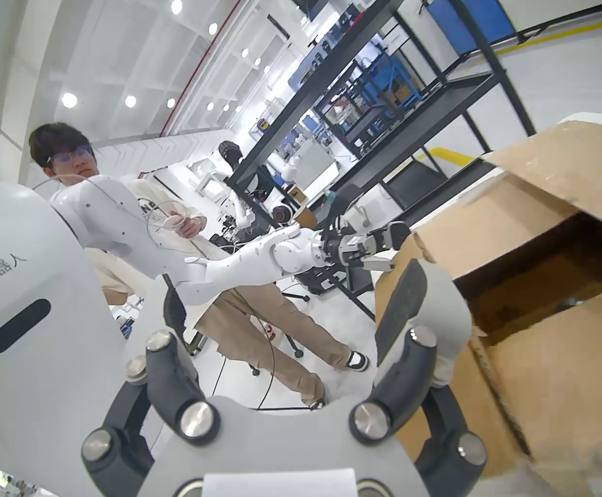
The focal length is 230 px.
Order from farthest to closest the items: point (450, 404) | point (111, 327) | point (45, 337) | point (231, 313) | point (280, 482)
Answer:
point (231, 313) > point (111, 327) > point (45, 337) > point (450, 404) > point (280, 482)

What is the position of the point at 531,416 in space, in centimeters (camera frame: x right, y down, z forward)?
(15.1, 11.0, 14.2)

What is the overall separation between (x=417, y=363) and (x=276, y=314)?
978mm

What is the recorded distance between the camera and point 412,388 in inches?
2.43

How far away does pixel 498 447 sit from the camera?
5.52 inches

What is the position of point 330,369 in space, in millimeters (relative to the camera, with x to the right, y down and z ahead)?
(151, 651, 1250)

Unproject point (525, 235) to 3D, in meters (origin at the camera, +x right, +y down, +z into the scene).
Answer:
(0.242, -0.013, 0.244)

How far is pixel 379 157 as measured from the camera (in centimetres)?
81.4

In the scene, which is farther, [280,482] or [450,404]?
[450,404]

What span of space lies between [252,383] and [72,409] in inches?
58.35

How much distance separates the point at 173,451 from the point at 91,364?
0.355 metres

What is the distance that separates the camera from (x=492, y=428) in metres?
0.147

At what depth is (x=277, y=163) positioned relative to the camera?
61.54 inches

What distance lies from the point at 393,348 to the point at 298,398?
1395 millimetres

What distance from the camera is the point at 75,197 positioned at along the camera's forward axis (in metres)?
0.373

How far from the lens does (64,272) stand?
26.9 cm

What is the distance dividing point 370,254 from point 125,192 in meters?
0.493

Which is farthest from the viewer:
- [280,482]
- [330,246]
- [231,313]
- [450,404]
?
[231,313]

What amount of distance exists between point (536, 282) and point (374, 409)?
1.347ft

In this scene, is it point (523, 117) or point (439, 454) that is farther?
point (523, 117)

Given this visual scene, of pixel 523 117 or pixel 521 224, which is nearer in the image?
pixel 521 224

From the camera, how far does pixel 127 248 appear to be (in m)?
0.467

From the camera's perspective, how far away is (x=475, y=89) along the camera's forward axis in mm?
594
